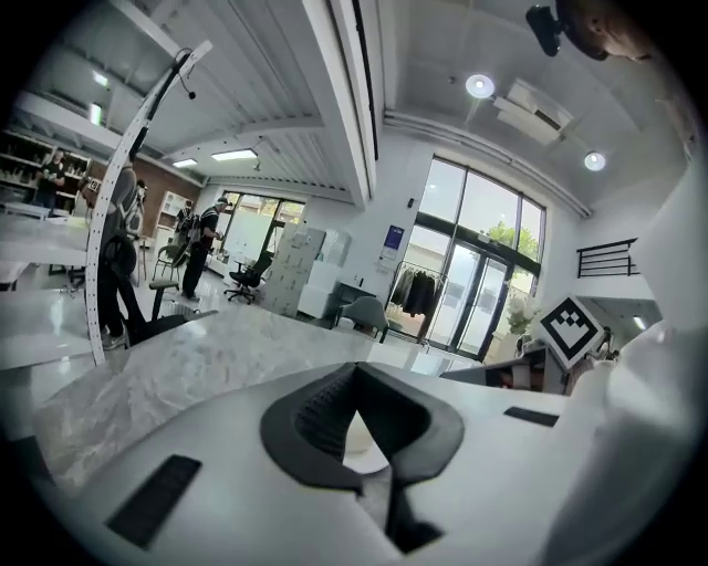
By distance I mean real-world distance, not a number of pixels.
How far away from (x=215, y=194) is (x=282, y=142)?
3.652m

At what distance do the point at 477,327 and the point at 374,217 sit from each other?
337.0 centimetres

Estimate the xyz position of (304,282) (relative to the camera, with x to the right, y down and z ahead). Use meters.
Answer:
(-0.907, -0.014, 3.065)

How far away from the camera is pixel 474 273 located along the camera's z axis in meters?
3.258

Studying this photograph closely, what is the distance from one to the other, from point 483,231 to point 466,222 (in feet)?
1.607

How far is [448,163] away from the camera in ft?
10.736

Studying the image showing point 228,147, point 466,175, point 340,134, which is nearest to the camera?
point 340,134

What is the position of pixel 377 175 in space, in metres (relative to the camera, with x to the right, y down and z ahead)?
(0.540, -2.384, 3.294)

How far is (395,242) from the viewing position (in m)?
3.251

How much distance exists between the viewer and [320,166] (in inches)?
104.51

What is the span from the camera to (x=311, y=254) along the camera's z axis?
306.2cm

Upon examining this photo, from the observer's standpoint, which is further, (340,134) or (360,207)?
(360,207)

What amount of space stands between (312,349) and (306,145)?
2939 millimetres

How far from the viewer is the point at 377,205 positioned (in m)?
3.306

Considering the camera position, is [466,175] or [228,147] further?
[466,175]

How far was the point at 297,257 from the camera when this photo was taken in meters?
3.085

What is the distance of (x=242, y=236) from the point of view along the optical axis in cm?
398.7

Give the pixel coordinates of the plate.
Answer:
[362,448]
